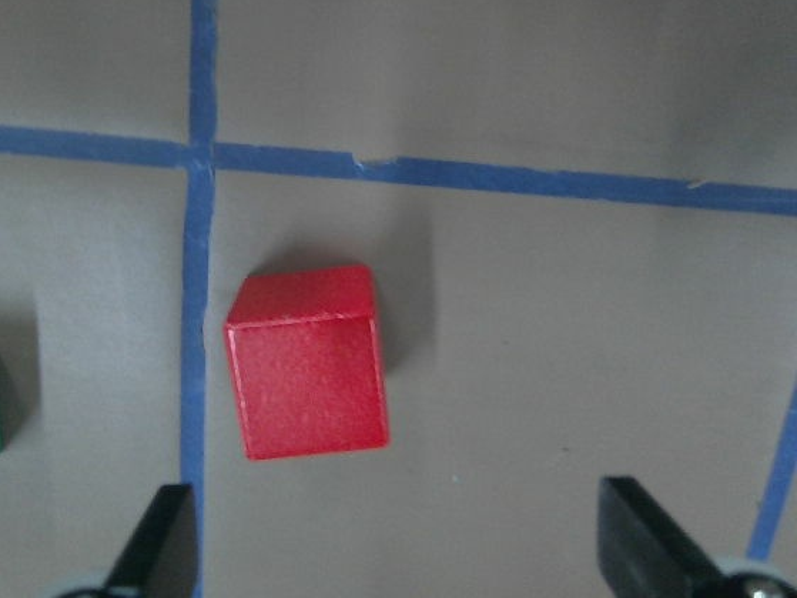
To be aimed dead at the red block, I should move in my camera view up.
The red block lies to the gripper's left.
